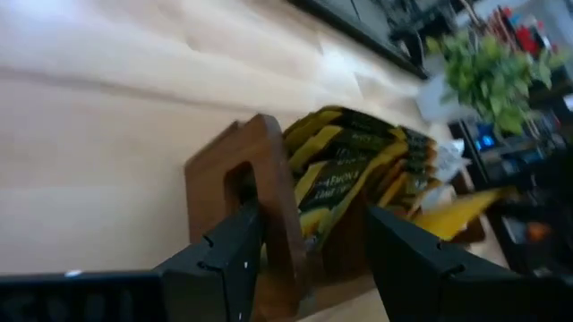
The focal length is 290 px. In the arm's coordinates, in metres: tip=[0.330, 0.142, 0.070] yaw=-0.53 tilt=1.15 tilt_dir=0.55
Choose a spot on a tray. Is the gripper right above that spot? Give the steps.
Tray: at (268, 193)
Going straight down, the gripper lands at: (218, 249)
Error right in the image ≈ -0.021 m (measured in the arm's xy plane; from this camera angle, the point appears right of the landing spot)
Error up in the image ≈ 0.002 m
Image right, in the arm's axes = (cos(yaw), sin(yaw)) = (cos(-0.53), sin(-0.53)) = (0.863, -0.506)
Image up, in the arm's axes = (-sin(yaw), cos(yaw)) = (0.506, 0.863)
Move = error right * image right + error up * image up = -0.021 * (0.863, -0.506) + 0.002 * (0.506, 0.863) = (-0.017, 0.012) m
Goal = tip + move = (0.330, 0.142) + (-0.017, 0.012) = (0.313, 0.154) m
Length of the move = sqrt((-0.017)^2 + 0.012^2) = 0.021 m
Lined up (within 0.02 m)? 0.021 >= 0.02, so no
